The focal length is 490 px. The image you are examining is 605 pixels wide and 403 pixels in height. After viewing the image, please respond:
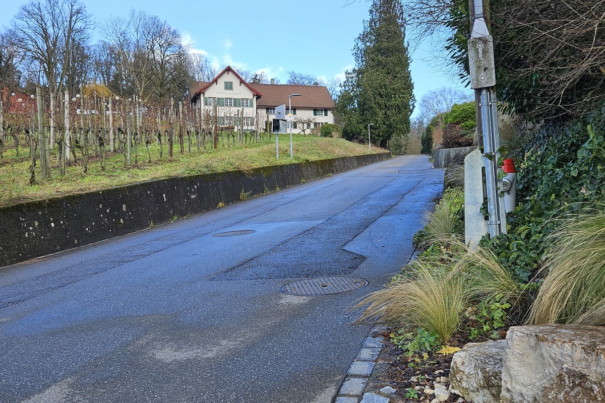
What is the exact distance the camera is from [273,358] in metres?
4.00

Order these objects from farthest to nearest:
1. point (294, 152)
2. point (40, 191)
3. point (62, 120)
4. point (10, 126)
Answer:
point (294, 152) > point (10, 126) > point (62, 120) > point (40, 191)

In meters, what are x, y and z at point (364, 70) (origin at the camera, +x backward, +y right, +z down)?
(-58.31, 7.33, -15.53)

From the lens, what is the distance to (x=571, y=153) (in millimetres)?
5629

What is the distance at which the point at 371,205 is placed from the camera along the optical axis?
13938mm

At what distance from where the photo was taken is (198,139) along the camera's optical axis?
2731cm

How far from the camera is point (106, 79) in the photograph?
2255 inches

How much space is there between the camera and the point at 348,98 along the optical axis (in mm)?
59344

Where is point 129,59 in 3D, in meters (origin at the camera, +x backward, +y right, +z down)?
(-54.94, -19.31, -15.87)

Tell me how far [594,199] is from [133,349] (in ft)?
14.1

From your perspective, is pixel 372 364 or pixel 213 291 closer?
pixel 372 364

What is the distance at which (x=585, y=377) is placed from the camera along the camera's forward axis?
2.37 metres

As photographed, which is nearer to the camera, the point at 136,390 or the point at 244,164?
the point at 136,390

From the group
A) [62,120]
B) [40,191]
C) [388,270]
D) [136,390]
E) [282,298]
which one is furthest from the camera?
[62,120]

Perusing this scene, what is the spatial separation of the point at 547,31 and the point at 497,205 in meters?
1.85

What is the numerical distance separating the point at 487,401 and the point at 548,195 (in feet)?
9.92

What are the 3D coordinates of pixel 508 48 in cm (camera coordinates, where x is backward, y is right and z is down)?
(-637, 267, -198)

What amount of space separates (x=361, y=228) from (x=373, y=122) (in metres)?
49.5

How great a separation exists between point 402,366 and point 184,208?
38.7ft

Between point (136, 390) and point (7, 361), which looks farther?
point (7, 361)

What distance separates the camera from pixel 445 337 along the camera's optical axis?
3.84 m

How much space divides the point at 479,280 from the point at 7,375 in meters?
3.98

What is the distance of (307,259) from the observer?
7773 mm
